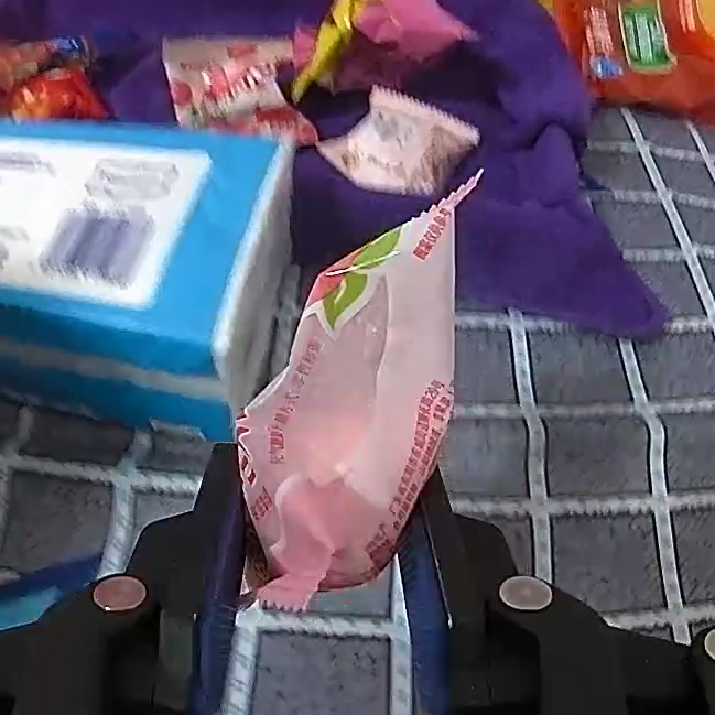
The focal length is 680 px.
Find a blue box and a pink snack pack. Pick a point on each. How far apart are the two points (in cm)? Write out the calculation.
Blue box: pixel (103, 271), depth: about 18.2 cm
Pink snack pack: pixel (342, 440), depth: about 9.5 cm
Difference across the image: about 6.9 cm
Depth difference = 18.2 - 9.5 = 8.7 cm
Straight-line distance = sqrt(difference across the image^2 + depth difference^2) = sqrt(6.9^2 + 8.7^2) = 11.1 cm
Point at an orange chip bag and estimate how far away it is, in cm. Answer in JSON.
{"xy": [703, 47], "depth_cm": 32.5}
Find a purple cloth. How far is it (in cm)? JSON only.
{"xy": [531, 246], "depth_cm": 23.2}
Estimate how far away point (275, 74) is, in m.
0.308
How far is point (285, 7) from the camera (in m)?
0.381
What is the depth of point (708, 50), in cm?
32.4
